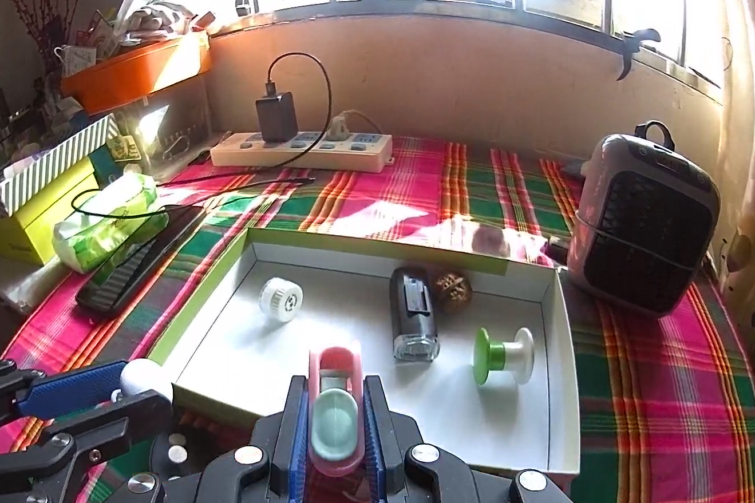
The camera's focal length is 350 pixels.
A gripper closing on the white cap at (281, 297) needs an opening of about 29 millimeters.
